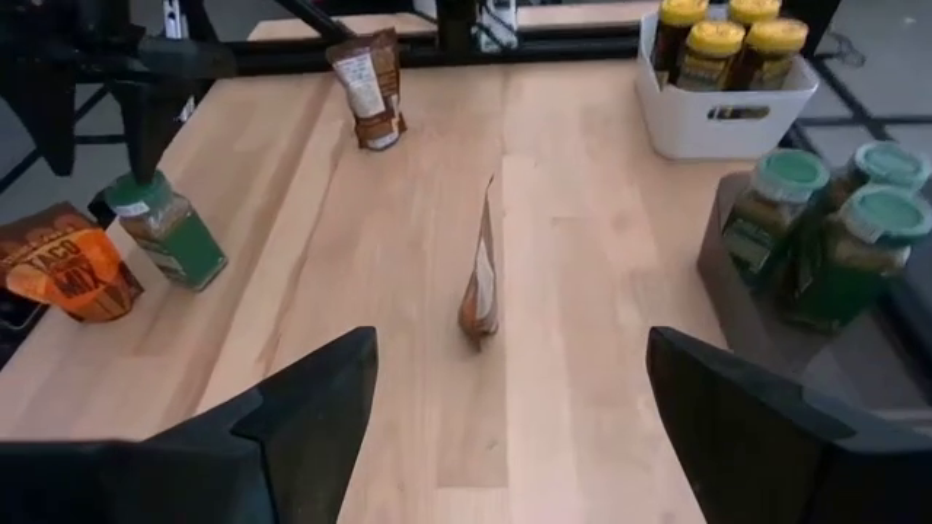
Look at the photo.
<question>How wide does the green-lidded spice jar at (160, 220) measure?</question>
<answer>A gripper closing on the green-lidded spice jar at (160, 220) needs an opening of about 50 millimetres.</answer>
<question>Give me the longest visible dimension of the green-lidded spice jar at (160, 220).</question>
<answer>Physically, the green-lidded spice jar at (160, 220) is about 110 millimetres in length.</answer>
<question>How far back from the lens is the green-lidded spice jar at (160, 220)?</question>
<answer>The distance from the camera to the green-lidded spice jar at (160, 220) is 371 millimetres.</answer>
